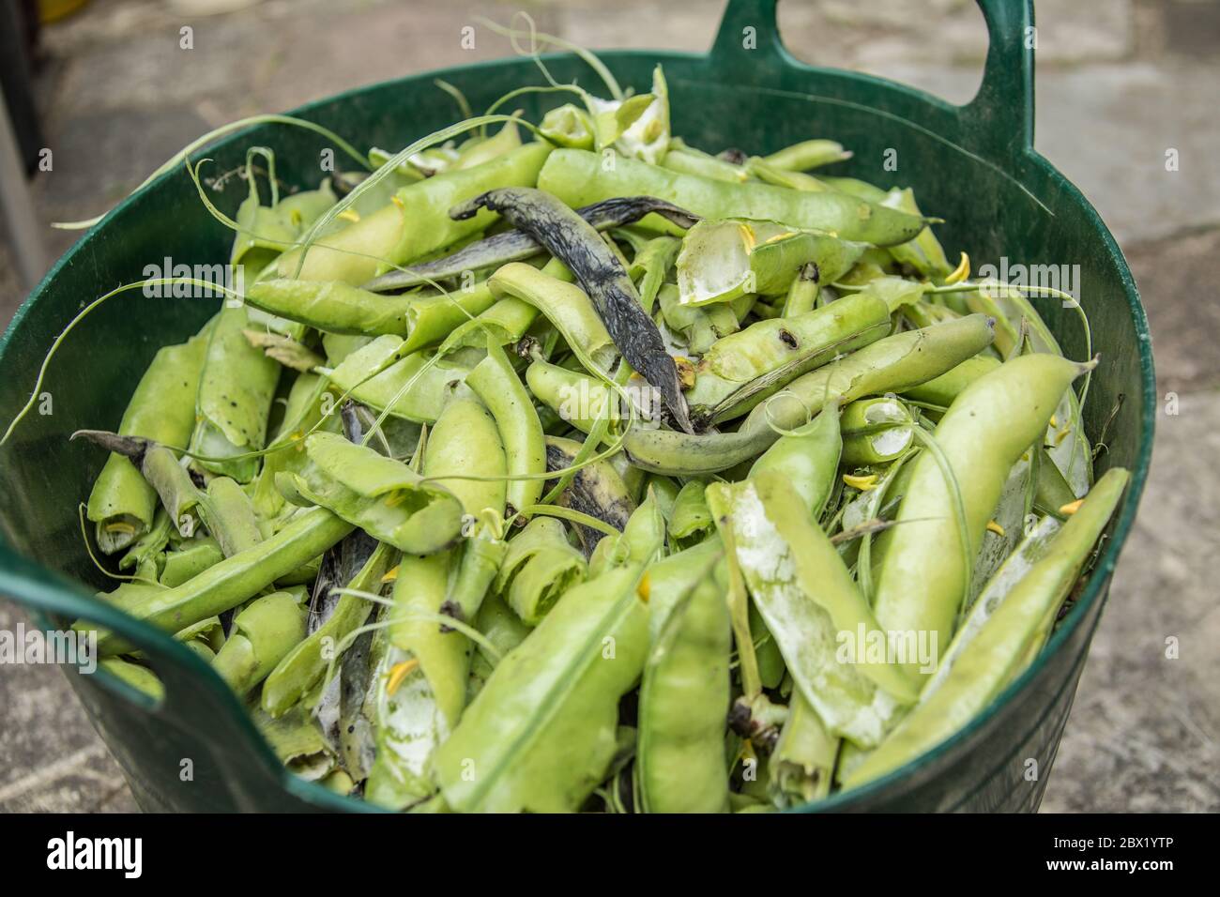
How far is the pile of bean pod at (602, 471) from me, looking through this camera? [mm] 592 millimeters from the camera.
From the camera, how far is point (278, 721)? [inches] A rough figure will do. Approximately 22 inches.
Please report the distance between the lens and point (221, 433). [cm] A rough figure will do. The camera is 65 centimeters from point (221, 433).
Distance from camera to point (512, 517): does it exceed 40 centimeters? yep
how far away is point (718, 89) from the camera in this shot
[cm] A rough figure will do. Looks like 76 centimeters.
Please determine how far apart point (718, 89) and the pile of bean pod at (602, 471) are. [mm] About 246 millimeters, straight-line.
